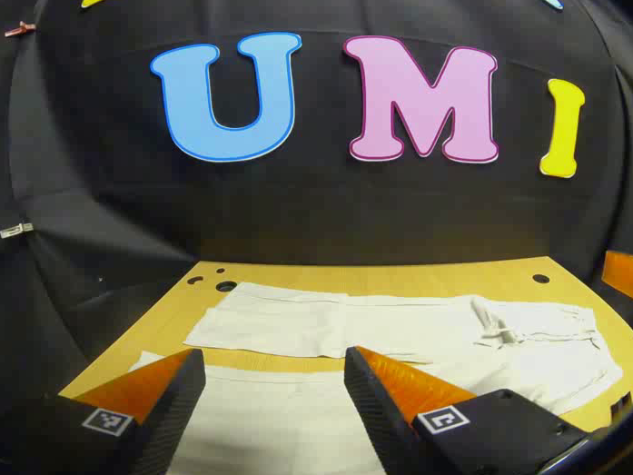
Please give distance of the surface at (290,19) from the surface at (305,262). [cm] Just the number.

66.0

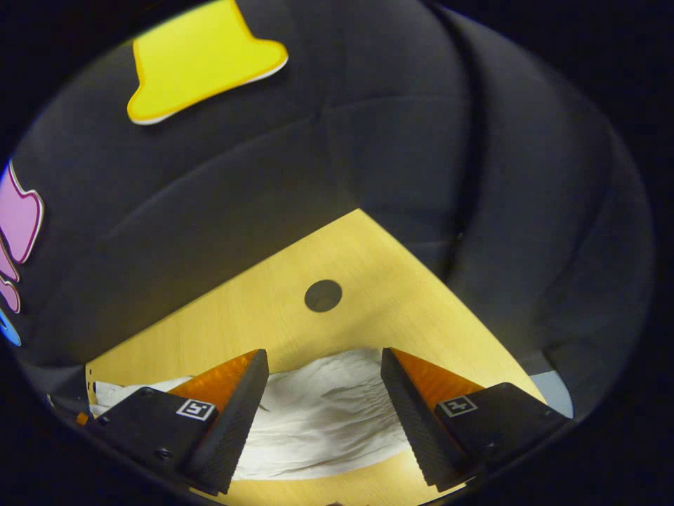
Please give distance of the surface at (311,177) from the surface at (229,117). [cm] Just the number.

17.9

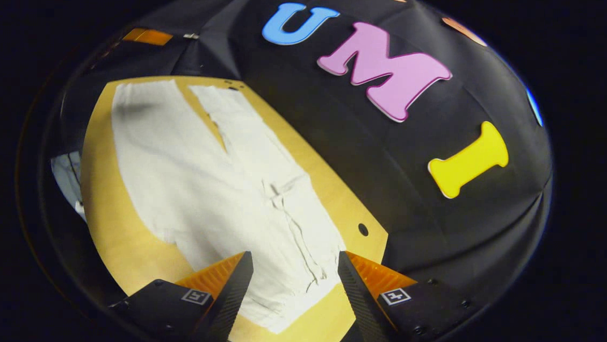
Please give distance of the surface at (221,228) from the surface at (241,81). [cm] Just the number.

86.8

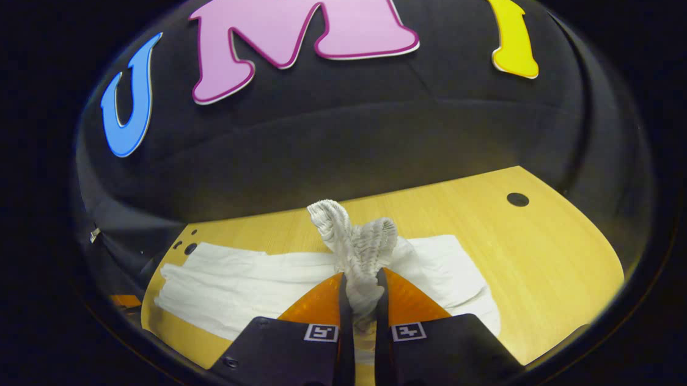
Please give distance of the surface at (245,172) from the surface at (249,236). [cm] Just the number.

22.6

